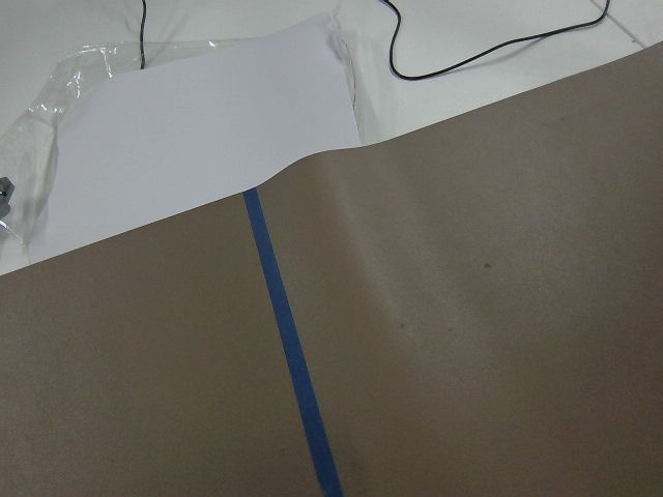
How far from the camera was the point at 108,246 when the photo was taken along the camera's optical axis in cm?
33.1

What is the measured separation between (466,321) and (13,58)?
0.723 metres

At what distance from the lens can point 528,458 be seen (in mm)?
224

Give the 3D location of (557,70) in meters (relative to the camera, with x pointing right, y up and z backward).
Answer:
(0.231, 0.185, -0.492)

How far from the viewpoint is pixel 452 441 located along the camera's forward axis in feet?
0.765

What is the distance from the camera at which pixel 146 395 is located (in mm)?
272

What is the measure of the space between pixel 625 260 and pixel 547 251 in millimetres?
40

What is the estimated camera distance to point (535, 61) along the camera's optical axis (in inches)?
19.85

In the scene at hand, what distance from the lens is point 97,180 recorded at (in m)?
0.503

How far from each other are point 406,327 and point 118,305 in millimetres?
181

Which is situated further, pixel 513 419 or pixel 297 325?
pixel 297 325

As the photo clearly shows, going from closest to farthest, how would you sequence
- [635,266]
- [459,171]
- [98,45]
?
[635,266] < [459,171] < [98,45]

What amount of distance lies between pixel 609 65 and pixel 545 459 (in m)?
0.273

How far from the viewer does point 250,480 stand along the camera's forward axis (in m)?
0.240

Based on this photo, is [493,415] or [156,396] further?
[156,396]

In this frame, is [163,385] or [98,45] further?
[98,45]

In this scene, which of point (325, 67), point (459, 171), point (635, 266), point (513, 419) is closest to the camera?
point (513, 419)

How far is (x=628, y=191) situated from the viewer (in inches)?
11.30

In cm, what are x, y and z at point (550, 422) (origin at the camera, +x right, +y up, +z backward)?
(10.5, -8.2, -23.1)

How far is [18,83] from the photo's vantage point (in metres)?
0.633

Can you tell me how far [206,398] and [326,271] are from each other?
0.099 meters

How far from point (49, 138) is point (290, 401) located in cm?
47.5

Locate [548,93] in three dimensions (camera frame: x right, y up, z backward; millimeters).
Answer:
(151, 110, -335)
